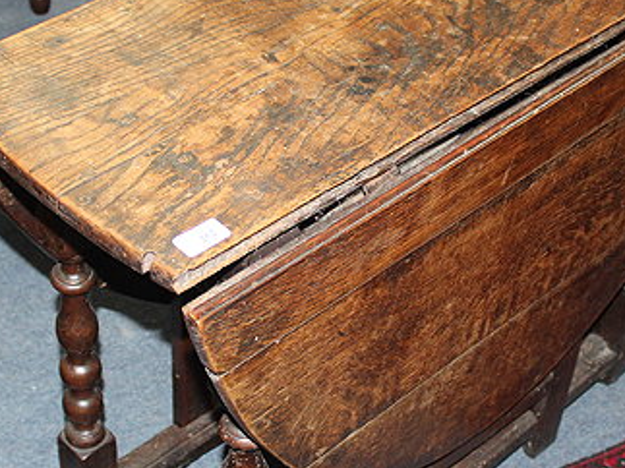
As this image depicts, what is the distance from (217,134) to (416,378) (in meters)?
0.46

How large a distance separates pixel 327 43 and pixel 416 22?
0.44 feet

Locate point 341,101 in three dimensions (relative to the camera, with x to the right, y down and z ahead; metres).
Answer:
(0.04, -0.16, 1.60)

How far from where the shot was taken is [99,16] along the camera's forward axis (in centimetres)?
169

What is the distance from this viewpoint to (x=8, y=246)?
2705 mm

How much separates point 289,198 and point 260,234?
6 centimetres

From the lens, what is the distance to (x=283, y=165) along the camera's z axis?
151 centimetres

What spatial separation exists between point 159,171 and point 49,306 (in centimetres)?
119

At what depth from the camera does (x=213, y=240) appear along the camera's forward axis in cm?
141

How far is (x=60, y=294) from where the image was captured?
6.37 feet

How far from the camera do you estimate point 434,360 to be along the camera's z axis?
5.85 feet

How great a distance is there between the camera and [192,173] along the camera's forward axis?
4.89ft

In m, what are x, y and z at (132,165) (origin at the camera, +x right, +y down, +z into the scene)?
(-0.20, -0.08, 1.49)

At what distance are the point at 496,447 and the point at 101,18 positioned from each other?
1072 millimetres

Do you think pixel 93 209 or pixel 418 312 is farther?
pixel 418 312

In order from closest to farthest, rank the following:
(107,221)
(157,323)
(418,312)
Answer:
1. (107,221)
2. (418,312)
3. (157,323)

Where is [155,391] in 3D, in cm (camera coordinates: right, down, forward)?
(-30, 30, 249)

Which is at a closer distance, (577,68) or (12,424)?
(577,68)

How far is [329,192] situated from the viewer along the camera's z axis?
1.50 metres

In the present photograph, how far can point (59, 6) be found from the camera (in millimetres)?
3314

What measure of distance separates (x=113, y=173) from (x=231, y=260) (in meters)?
0.18

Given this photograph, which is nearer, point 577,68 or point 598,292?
point 577,68

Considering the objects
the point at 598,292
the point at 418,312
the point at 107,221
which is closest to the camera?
the point at 107,221
